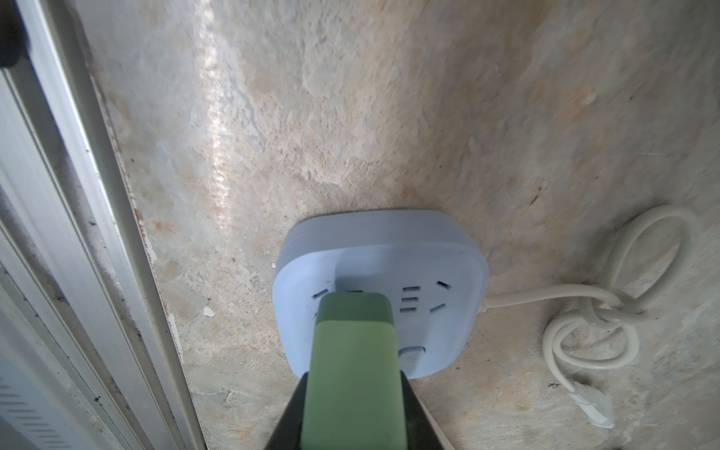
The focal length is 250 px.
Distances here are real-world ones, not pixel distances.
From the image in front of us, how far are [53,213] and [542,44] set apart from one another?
0.189 meters

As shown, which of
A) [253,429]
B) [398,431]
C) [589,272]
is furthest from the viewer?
[253,429]

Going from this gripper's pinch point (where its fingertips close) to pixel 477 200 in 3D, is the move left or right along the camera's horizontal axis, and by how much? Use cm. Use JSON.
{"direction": "right", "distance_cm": 5.5}

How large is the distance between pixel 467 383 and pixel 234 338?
173 millimetres

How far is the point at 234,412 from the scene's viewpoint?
0.653 ft

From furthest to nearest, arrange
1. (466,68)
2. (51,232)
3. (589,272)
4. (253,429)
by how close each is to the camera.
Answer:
(253,429)
(589,272)
(51,232)
(466,68)

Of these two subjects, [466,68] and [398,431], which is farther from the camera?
[466,68]

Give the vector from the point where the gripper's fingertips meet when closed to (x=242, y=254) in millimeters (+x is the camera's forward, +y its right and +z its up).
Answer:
(22, -50, 44)

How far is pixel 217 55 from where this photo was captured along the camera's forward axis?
77 mm

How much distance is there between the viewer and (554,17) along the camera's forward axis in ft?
0.252

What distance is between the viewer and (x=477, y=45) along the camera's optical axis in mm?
79

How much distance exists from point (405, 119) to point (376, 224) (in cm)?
3.7

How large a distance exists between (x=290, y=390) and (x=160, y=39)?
0.634 ft

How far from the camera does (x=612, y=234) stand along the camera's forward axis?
12.4 cm

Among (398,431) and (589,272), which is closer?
(398,431)

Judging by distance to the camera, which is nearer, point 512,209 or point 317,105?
point 317,105

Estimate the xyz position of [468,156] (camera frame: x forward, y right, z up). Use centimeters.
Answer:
(9.8, 4.7, 3.0)

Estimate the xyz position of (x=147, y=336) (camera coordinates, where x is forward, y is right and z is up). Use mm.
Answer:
(146, -117, -53)

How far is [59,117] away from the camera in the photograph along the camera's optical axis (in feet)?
0.274

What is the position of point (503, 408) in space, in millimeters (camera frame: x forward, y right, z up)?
(223, 138, -140)

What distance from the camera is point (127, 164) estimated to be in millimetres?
93

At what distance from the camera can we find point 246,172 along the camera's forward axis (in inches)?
3.80

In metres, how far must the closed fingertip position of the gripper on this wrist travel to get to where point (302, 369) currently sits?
0.033

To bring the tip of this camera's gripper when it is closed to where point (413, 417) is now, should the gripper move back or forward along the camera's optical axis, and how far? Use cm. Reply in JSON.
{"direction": "back", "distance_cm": 2.7}

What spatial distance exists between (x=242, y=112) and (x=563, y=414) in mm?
342

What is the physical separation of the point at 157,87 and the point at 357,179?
0.071 meters

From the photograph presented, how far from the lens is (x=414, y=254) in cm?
9.1
